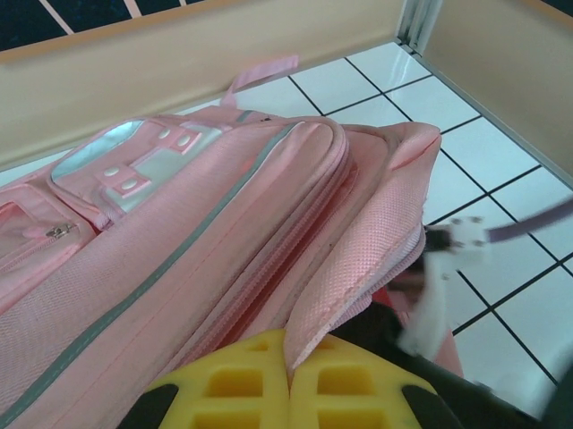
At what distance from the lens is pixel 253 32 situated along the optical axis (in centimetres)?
47.7

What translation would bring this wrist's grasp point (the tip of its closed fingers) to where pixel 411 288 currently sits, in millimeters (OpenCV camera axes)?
(66, 4, 93)

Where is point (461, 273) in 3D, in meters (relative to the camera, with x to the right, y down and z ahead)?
(0.179, 0.057, 0.356)

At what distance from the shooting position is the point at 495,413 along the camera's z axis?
132 millimetres

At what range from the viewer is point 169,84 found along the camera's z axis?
1.542ft

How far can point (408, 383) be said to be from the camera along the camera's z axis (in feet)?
0.211

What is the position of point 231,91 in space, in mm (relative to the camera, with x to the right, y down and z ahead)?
(-75, -175, 494)

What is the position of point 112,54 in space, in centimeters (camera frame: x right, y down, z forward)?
(-20.1, -18.8, 40.8)

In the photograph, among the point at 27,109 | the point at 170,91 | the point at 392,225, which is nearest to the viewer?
the point at 392,225

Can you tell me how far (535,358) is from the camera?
313 mm

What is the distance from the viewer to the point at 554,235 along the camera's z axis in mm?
380

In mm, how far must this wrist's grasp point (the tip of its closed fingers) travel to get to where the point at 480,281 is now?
323

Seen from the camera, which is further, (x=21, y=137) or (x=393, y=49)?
(x=393, y=49)

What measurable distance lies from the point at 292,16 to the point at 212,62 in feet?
0.422

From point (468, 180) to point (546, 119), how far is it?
16.8cm

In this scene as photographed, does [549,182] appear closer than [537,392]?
No

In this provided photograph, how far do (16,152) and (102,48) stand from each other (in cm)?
16.8

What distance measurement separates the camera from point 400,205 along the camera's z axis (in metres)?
0.096

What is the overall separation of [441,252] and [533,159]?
0.359 metres

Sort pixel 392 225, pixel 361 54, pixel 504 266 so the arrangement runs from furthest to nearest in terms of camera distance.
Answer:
pixel 361 54
pixel 504 266
pixel 392 225

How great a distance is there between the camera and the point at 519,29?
0.469 m

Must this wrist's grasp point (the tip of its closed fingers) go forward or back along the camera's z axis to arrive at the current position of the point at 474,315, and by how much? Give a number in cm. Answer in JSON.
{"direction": "forward", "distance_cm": 23.9}

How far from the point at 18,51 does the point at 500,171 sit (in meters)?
0.554

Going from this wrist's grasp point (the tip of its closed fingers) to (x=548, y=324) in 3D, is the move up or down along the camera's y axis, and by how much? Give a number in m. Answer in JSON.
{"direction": "down", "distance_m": 0.067}

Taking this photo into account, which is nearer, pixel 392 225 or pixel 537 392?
pixel 392 225

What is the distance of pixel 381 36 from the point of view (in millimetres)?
595

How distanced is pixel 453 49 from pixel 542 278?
0.393 meters
